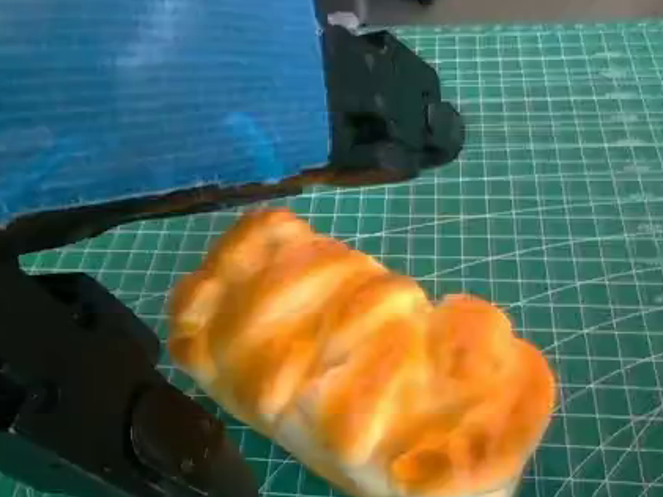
**Camera distance of the spot at pixel 553,98?**
26.5 cm or so.

**please estimate depth for the spot at pixel 161,258**
Depth: 23.3 cm.

**Which of the spot at pixel 586,403 and the spot at pixel 648,57 is at the front, depth-wise?**
The spot at pixel 586,403 is closest.

**Check: the spot at pixel 602,274 nearer than 40 cm to camera?**
yes

**The spot at pixel 389,227 is how far from the camera?**
It's roughly 23.2 cm from the lens.

